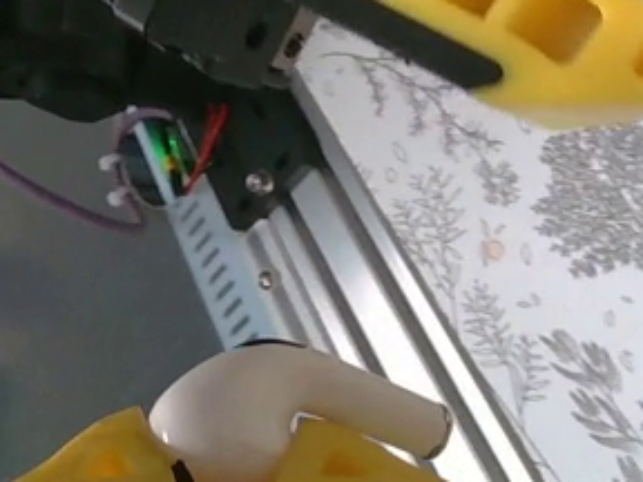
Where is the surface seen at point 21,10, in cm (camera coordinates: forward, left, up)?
(37.0, 13.5, 10.3)

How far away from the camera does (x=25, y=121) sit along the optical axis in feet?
2.146

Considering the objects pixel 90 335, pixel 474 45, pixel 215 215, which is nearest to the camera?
pixel 474 45

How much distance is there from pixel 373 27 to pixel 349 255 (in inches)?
11.73

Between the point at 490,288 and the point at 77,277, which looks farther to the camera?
the point at 77,277

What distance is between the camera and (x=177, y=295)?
517 millimetres

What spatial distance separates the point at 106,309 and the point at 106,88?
0.196m

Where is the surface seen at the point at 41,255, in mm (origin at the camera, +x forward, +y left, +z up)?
(632, 208, -11)

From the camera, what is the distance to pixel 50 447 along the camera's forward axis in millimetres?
616

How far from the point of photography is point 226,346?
1.583 ft

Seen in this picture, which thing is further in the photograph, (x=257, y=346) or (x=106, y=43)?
(x=106, y=43)

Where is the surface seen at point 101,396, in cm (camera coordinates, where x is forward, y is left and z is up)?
(57.0, 14.4, -10.1)

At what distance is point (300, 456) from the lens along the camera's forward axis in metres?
0.085

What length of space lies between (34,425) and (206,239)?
23.8 cm

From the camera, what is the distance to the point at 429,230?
1.287 feet

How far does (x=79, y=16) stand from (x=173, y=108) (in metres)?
0.091

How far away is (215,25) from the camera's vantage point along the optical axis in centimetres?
15.4

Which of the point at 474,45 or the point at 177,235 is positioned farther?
the point at 177,235

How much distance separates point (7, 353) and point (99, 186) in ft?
0.578

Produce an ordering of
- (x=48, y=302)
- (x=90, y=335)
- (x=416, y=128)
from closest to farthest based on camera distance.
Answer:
1. (x=416, y=128)
2. (x=90, y=335)
3. (x=48, y=302)

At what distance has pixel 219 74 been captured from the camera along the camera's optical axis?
0.549 ft

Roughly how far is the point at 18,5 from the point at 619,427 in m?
0.296

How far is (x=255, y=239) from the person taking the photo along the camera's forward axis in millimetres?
469
